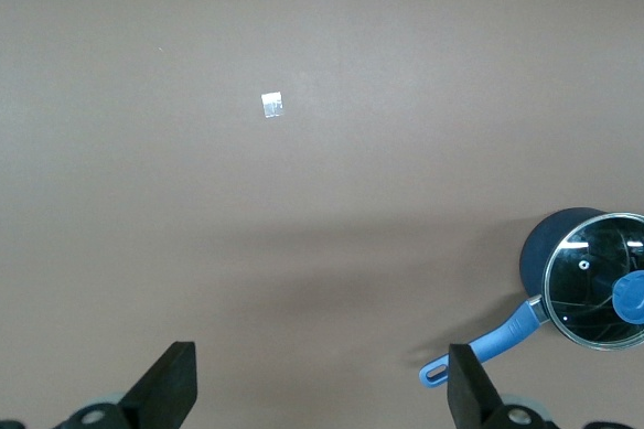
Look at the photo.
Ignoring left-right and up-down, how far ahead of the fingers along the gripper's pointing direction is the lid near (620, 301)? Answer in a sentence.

The axial distance from the jaws to the lid near (620, 301) is 298 mm.

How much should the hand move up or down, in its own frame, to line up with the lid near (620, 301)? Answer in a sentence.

The up/down move of the end effector in its own frame that lines it up with the lid near (620, 301) is 87 mm down.

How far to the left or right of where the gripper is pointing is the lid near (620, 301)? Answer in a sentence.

The lateral offset of the lid near (620, 301) from the gripper fingertips is 307 mm to the right.

